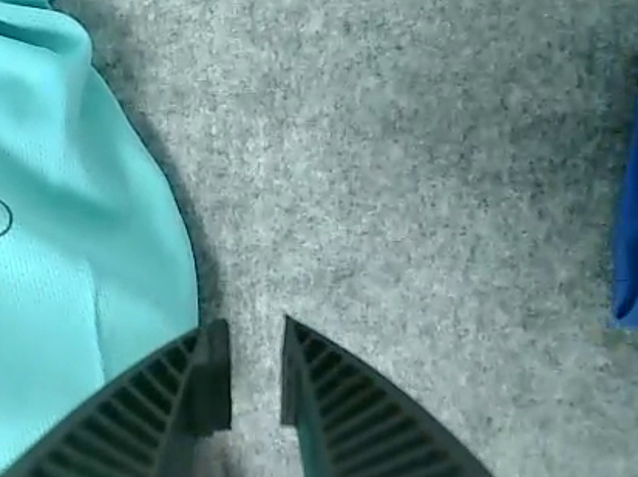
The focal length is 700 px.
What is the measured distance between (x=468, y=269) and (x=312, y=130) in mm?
68

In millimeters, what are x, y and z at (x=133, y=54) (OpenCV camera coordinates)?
(-62, -62, 230)

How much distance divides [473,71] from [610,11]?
0.04m

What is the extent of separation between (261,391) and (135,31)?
0.13m

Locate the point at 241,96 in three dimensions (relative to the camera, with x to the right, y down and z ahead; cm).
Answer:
(-2.6, -4.7, 22.9)

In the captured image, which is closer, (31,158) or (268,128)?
(31,158)

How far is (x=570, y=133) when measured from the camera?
8.90 inches

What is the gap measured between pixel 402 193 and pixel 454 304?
4.0 centimetres

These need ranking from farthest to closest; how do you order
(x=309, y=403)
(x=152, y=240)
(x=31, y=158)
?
(x=152, y=240) > (x=31, y=158) > (x=309, y=403)

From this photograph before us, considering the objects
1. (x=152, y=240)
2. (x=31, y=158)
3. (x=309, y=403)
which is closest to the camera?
(x=309, y=403)

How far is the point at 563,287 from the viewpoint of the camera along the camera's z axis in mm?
230

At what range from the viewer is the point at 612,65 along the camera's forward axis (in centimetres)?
22.4

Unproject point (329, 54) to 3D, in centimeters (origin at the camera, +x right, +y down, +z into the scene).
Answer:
(0.3, -6.0, 22.7)

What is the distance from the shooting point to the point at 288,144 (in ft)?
0.75

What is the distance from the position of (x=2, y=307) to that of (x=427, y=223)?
131mm

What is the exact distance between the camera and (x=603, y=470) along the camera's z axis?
23.4cm

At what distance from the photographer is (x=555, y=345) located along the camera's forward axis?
0.23 meters

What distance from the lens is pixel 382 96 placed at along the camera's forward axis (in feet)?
0.74

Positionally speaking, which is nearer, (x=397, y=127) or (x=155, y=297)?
(x=155, y=297)

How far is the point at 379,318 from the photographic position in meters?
0.23

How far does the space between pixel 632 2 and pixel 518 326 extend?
0.351 ft

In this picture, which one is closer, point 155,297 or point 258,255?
point 155,297

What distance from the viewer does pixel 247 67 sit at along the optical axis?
22.8 cm
